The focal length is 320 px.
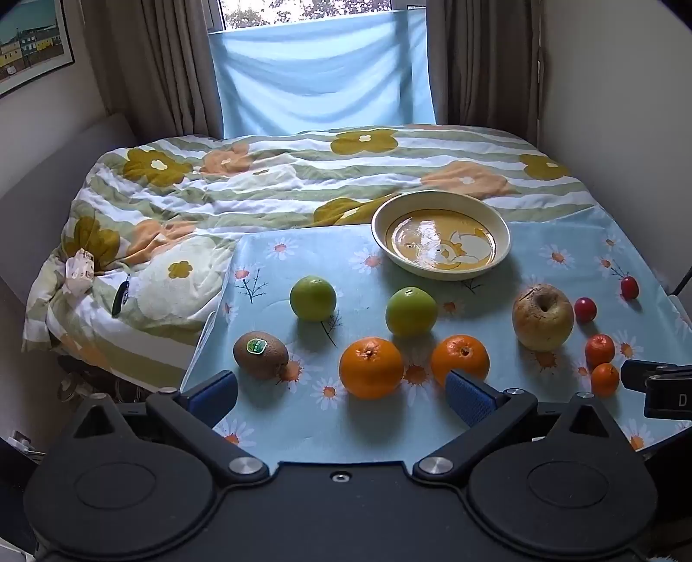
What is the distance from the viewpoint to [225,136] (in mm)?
1591

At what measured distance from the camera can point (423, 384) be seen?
312 millimetres

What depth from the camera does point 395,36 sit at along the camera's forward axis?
119.2cm

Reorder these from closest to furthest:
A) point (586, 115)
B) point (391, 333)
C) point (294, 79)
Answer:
point (391, 333) < point (586, 115) < point (294, 79)

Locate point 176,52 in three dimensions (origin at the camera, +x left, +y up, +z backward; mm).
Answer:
(787, 1189, -1050)

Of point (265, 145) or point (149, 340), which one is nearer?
point (149, 340)

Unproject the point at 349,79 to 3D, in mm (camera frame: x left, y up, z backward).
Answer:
(-45, 1126, -1374)

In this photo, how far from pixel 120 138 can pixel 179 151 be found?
0.386 m

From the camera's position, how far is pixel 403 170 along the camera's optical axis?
996 millimetres

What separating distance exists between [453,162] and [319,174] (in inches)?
18.40

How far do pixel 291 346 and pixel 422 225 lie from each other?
272mm

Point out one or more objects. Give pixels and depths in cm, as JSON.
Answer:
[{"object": "kiwi", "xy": [260, 354], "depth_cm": 31.8}, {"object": "bed", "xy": [259, 181], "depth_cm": 105.8}]

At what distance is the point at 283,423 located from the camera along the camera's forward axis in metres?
0.301

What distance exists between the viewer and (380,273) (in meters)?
0.428

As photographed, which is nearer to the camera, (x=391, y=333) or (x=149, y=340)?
(x=391, y=333)

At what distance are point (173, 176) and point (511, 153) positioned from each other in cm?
135.4

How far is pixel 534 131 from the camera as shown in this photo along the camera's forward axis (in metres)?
1.253

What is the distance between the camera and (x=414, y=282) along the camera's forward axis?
1.342 feet
